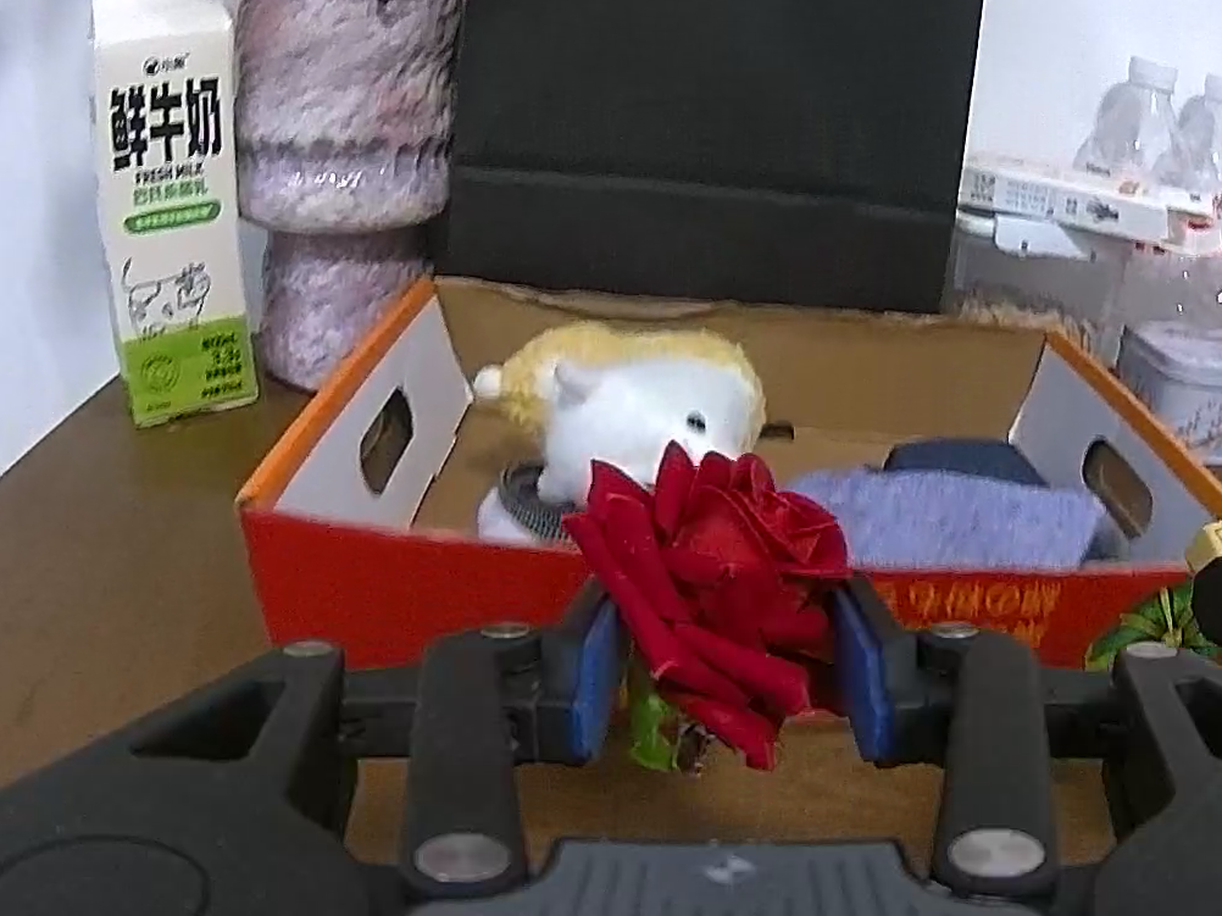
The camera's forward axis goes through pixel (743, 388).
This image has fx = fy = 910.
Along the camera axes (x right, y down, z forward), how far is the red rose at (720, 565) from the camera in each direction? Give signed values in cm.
[-0.2, 2.9, 13.3]

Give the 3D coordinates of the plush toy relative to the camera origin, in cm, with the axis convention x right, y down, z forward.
[-4.2, 0.6, 27.0]

